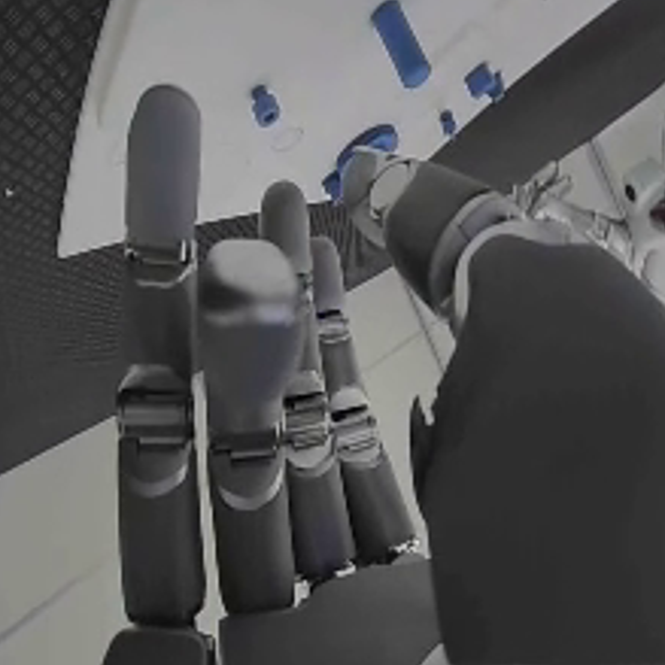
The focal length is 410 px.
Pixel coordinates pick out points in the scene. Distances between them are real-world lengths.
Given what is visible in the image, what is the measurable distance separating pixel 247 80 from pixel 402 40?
82 mm

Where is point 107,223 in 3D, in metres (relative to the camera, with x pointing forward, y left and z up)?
(0.249, 0.149, 0.055)

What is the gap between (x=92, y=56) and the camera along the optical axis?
0.154 m

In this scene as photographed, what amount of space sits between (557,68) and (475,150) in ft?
0.578

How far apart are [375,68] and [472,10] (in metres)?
0.076

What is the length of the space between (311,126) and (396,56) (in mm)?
102

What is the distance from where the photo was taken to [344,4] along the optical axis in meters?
0.181

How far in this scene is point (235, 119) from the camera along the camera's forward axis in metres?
0.225

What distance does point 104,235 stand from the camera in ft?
0.856

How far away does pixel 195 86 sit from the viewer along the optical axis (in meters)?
0.183

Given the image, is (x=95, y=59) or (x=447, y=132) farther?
(x=447, y=132)

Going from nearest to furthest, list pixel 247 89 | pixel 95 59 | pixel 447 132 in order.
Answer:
pixel 95 59 → pixel 247 89 → pixel 447 132

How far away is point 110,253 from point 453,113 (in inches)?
13.38

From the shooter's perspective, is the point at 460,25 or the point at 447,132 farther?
the point at 447,132

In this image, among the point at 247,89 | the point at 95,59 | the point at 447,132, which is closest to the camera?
the point at 95,59

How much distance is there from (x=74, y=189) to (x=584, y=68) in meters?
0.629

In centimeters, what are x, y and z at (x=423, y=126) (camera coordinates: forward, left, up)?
(38.7, -8.7, 16.9)

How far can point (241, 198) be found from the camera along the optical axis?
32.2cm

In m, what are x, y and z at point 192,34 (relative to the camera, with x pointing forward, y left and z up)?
(0.154, 0.064, 0.098)

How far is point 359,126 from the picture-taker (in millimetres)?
321

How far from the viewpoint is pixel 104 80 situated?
0.154 meters

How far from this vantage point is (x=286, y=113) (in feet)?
0.816
